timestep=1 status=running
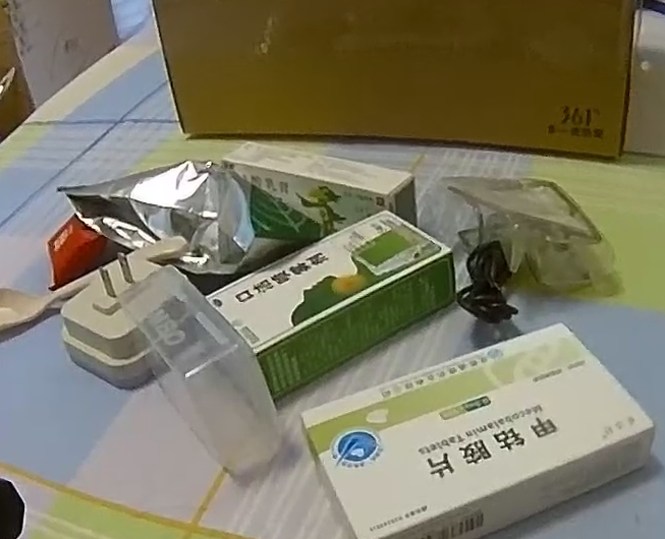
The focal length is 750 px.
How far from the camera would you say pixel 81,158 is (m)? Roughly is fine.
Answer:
0.63
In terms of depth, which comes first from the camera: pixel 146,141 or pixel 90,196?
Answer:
pixel 90,196
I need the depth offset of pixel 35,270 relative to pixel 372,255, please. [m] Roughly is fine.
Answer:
0.10
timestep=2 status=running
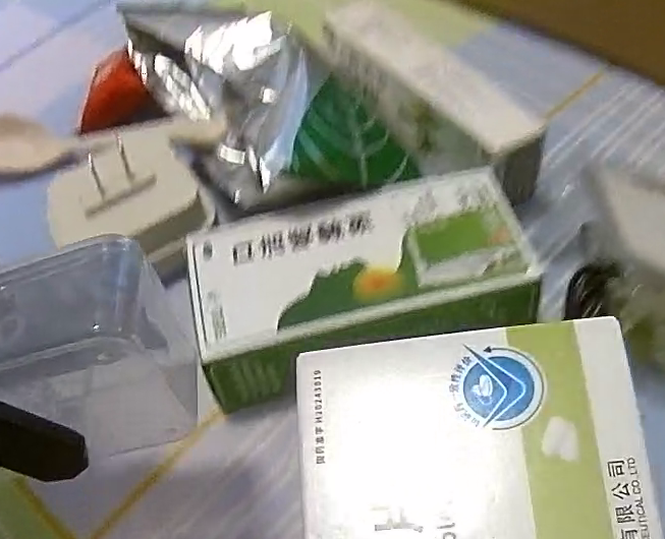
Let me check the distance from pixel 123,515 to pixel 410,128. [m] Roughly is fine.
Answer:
0.18
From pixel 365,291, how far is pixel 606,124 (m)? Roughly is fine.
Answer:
0.16
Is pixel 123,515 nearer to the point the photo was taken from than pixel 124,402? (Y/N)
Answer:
N.
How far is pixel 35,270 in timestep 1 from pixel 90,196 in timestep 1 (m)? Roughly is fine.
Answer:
0.07
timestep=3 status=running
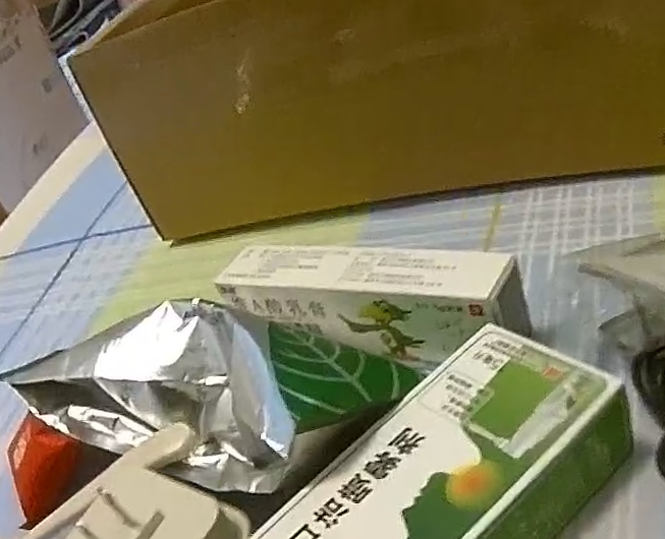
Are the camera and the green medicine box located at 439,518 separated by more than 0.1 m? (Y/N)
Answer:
Y.
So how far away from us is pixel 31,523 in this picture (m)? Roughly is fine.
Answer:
0.28
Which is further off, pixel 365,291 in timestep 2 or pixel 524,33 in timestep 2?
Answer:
pixel 524,33 in timestep 2
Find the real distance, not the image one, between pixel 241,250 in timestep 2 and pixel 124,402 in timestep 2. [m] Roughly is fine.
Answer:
0.10
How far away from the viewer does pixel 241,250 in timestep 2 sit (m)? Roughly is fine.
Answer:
0.26
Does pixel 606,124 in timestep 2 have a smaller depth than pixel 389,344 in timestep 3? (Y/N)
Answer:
N.
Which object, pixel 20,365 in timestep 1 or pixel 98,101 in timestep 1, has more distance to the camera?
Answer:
pixel 98,101 in timestep 1
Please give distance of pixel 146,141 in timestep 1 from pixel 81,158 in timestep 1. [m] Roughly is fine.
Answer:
0.06
